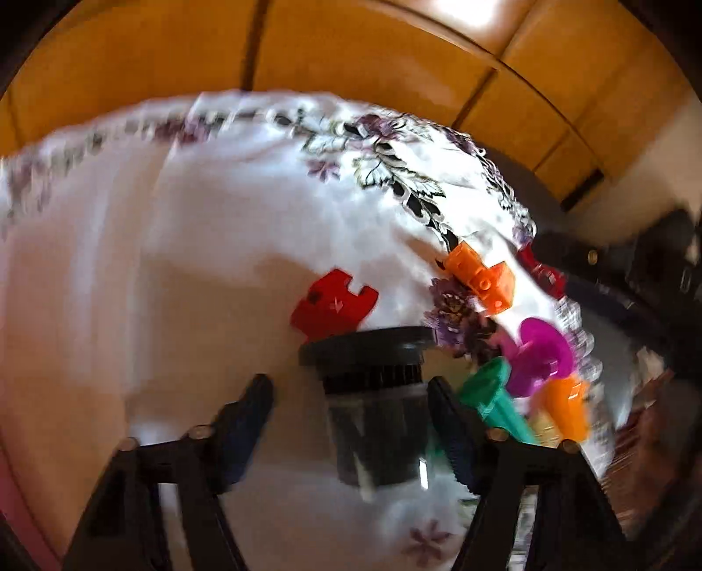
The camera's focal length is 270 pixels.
the black flanged cap near x=372, y=391 distance to camera:
97 millimeters
distance the point at x=153, y=358 to the green spool near x=493, y=400:
161 millimeters
the magenta spool near x=541, y=354 distance to camera:
141 millimeters
farther one between the point at x=171, y=216 and the green spool near x=493, y=400:
The point at x=171, y=216
camera range to the point at x=153, y=358:
101 millimeters
